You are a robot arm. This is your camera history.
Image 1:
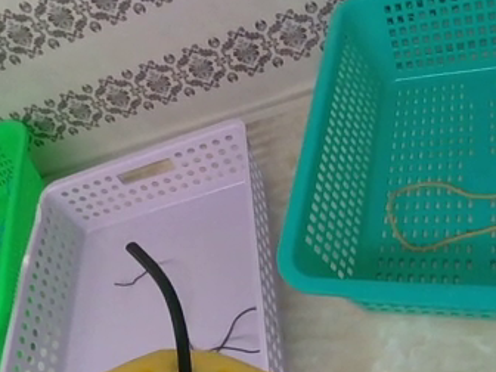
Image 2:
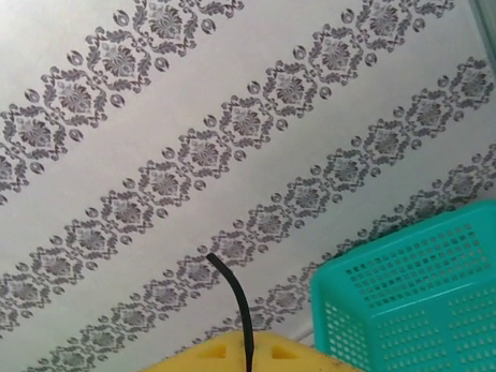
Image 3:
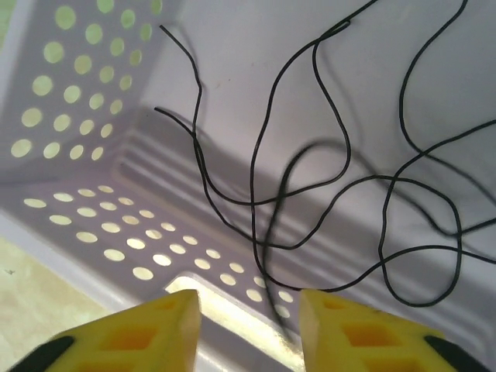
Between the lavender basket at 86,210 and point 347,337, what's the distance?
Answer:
approx. 13.1 cm
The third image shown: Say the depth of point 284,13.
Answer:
approx. 16.8 cm
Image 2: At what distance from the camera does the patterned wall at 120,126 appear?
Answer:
approx. 44.9 cm
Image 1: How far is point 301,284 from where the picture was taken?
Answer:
approx. 42.9 cm
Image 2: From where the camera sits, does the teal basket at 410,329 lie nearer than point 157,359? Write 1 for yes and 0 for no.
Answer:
1
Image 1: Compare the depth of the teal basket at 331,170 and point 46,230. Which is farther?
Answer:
point 46,230
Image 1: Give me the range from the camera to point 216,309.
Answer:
approx. 56.9 cm
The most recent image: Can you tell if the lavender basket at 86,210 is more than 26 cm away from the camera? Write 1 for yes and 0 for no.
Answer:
0
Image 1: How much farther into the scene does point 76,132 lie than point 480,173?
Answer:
approx. 23.4 cm
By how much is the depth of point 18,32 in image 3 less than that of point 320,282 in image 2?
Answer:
45.3 cm
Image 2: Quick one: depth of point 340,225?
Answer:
approx. 57.4 cm
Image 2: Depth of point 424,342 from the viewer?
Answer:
approx. 53.0 cm
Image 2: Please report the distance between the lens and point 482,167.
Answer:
approx. 56.6 cm
